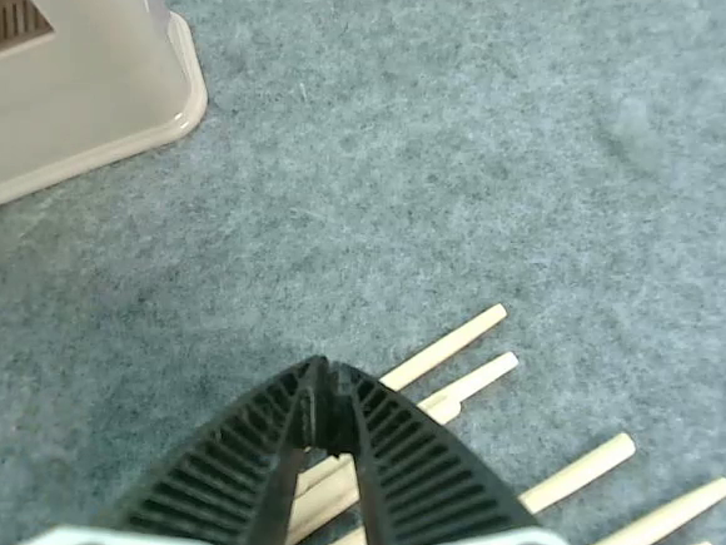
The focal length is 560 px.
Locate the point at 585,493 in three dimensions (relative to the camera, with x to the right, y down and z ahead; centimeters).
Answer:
(5.9, 5.8, 15.0)

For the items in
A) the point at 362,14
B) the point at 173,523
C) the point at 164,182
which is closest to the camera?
the point at 173,523

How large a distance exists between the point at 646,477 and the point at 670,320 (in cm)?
4.6

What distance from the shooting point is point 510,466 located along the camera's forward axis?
0.155 metres

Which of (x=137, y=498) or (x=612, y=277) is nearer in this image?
(x=137, y=498)

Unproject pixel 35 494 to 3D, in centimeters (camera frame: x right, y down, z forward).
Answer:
(-9.6, 6.5, 16.8)

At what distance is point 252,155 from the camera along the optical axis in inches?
8.22

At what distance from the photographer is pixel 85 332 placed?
187 mm

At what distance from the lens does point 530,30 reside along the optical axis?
0.712 feet

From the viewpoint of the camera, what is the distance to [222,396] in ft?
0.565

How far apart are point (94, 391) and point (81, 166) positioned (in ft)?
0.289

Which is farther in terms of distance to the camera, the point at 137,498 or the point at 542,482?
the point at 542,482

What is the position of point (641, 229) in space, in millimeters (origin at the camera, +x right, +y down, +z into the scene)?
(88, -13, 178)

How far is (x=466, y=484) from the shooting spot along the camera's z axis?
8.6cm

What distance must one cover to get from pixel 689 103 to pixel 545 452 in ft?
0.430

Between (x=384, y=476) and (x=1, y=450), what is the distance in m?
0.144

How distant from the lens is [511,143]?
19.7 cm

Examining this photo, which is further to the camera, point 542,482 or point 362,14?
point 362,14

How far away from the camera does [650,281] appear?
0.171m

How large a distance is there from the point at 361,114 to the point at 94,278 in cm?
11.1

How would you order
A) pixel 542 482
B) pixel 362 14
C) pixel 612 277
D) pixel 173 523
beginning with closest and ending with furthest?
pixel 173 523 → pixel 542 482 → pixel 612 277 → pixel 362 14

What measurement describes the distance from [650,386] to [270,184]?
137 millimetres

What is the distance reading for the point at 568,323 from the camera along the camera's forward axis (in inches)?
6.63
